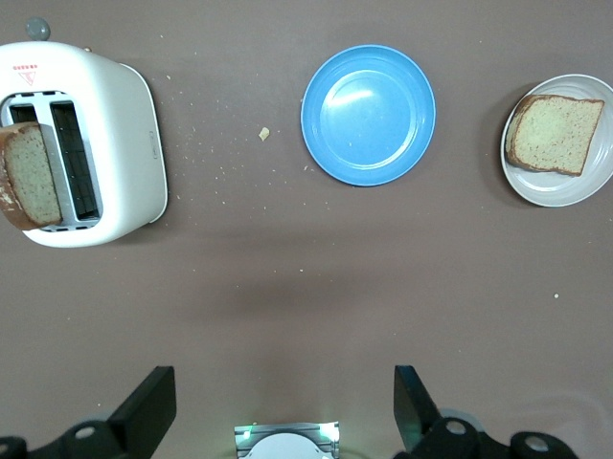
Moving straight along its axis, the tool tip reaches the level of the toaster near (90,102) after 24 centimetres.
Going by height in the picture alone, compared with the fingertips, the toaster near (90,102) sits higher.
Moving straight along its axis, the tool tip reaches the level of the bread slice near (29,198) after 21 centimetres.
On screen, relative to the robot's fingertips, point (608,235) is higher.
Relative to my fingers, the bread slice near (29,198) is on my left.
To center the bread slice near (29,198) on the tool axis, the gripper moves 27 centimetres to the left and 8 centimetres up.
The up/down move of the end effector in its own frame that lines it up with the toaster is 18 centimetres up.
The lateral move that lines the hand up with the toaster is 22 centimetres to the left.
